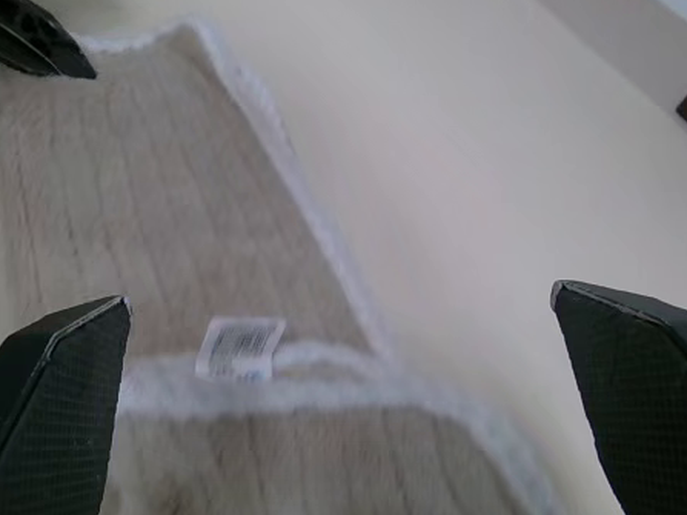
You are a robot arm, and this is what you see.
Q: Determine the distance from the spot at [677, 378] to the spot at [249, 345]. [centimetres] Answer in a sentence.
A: The spot at [249, 345] lies at a distance from the spot at [677, 378] of about 12.7 cm.
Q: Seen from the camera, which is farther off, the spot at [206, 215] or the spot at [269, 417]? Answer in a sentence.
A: Between the spot at [206, 215] and the spot at [269, 417], the one lying at greater depth is the spot at [206, 215].
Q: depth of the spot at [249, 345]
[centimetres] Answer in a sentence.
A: The estimated depth of the spot at [249, 345] from the camera is 18.2 cm.
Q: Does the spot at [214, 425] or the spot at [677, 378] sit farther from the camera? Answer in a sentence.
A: Between the spot at [214, 425] and the spot at [677, 378], the greater distance from the camera belongs to the spot at [214, 425].
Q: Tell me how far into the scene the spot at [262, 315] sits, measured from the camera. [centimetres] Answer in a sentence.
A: The distance between the lens and the spot at [262, 315] is 19.3 cm.
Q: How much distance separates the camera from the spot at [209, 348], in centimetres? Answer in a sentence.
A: The range from the camera to the spot at [209, 348] is 17.8 cm.
